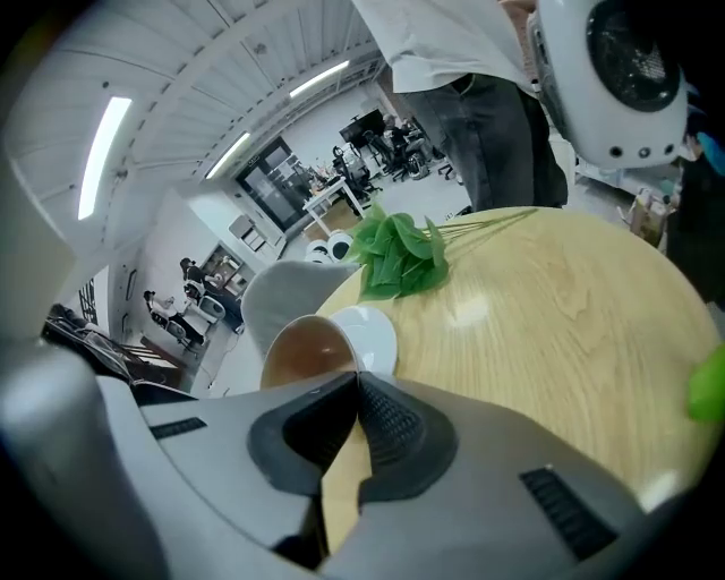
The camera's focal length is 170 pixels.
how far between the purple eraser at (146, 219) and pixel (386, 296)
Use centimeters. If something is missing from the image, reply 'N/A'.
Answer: N/A
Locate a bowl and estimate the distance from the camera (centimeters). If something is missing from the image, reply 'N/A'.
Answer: (303, 349), 13.2cm
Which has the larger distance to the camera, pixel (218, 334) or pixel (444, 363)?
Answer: Pixel (218, 334)
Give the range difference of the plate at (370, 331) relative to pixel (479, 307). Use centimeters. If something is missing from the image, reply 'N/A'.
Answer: 5.6cm
